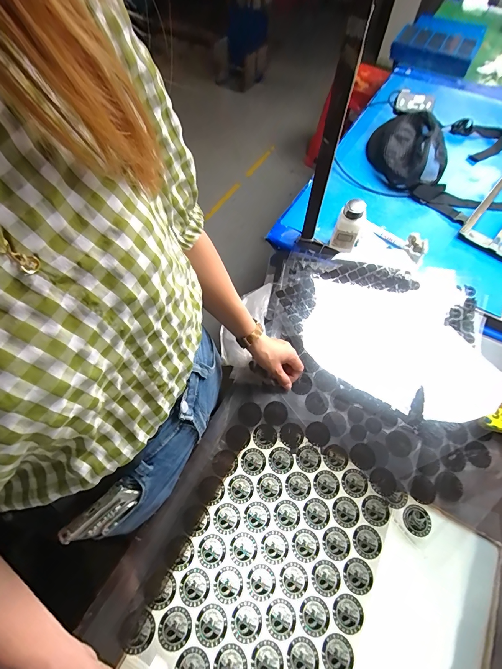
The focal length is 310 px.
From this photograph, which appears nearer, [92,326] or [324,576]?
[92,326]

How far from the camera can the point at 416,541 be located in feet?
1.51

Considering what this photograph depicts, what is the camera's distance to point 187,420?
15.79 inches

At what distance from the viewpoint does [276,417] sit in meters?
0.55

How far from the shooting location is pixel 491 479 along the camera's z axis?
1.658 feet

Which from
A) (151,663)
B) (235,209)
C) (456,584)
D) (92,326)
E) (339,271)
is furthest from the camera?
(235,209)

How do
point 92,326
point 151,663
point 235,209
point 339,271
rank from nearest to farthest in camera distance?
point 92,326
point 151,663
point 339,271
point 235,209

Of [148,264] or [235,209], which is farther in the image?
[235,209]

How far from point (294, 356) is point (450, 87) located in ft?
3.56

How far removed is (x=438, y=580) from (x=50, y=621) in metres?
0.50

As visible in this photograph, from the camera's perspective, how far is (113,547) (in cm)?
105.5

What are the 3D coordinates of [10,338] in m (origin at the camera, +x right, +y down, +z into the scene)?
(-0.125, 0.002, 0.159)

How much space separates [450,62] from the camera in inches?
39.44

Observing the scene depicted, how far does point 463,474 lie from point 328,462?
0.22m

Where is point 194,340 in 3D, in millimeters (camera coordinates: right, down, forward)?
(-57, 6, 310)

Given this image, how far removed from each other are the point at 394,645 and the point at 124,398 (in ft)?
1.60

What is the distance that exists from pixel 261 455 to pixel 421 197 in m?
0.77

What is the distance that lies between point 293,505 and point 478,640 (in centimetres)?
29.1

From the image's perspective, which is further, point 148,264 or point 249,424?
point 249,424

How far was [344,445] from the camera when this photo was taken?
52.6 centimetres

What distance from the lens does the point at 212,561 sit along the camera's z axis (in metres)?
0.44

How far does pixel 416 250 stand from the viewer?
27.26 inches

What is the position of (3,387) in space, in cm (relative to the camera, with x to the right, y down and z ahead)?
(-12.9, 2.8, 15.9)
